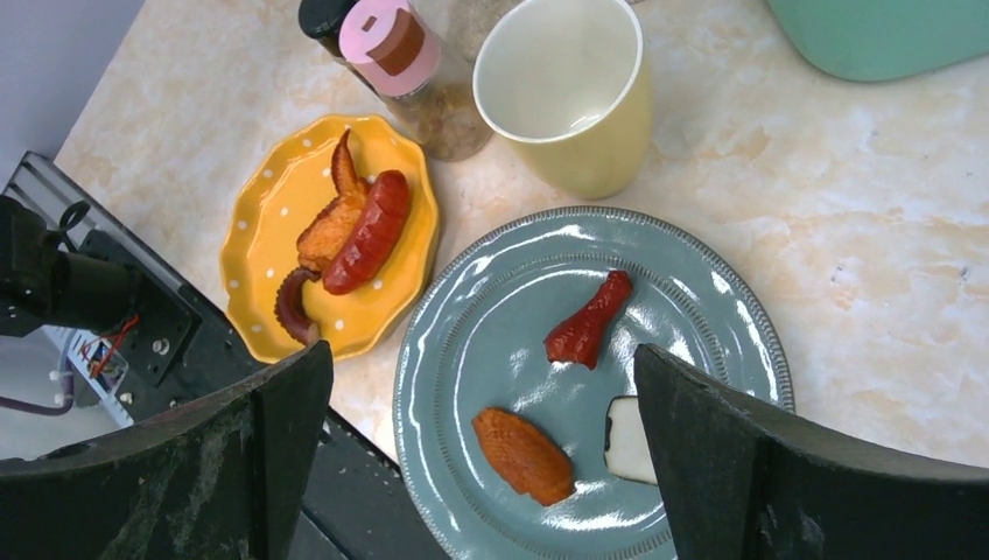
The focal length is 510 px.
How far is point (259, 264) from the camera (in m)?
0.40
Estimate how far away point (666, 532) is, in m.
0.25
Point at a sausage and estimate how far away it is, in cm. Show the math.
Location: (358, 261)
Opposite edges: (338, 295), (405, 177)
Size in pixels = √((405 - 338)² + (295 - 177)²) = 136 px
Physical size ≈ 9.2 cm
Distance from the camera = focal length × physical size / size in pixels = 510 × 9.2 / 136 = 34.5 cm
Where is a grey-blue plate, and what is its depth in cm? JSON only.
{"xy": [526, 274], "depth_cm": 30.9}
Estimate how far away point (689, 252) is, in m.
0.27
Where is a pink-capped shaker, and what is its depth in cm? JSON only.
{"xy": [393, 49], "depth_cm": 26.6}
